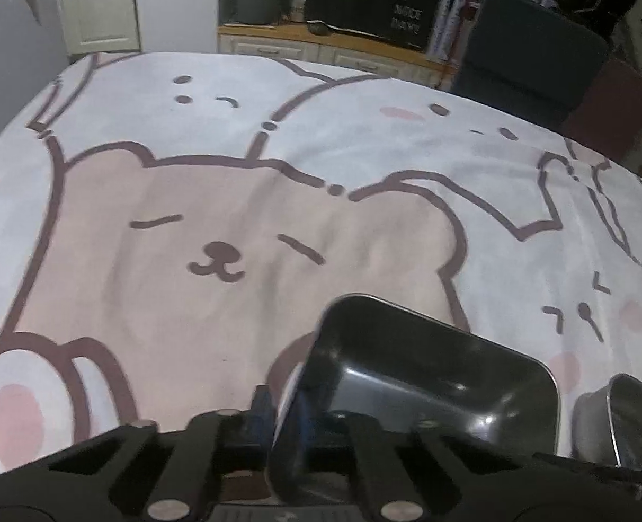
What's the range from the camera to point [367, 132] in cm? No need to be exact. Just the number.

35

What's the range from the camera to point [583, 328] in cm? No need to be exact. Just the number.

26

What's the range from the camera to point [116, 395] in cm? No need to be exact. Just the number.

18

